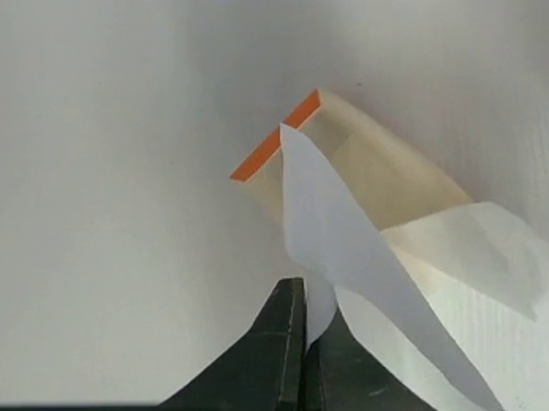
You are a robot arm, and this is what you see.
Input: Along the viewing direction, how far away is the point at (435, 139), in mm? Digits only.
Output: 370
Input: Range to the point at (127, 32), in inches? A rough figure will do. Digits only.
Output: 15
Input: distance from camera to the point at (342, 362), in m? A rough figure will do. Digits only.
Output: 0.09
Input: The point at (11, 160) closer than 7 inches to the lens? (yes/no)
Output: No
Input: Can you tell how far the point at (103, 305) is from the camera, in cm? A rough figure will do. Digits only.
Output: 40
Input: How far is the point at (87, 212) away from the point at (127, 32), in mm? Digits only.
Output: 115
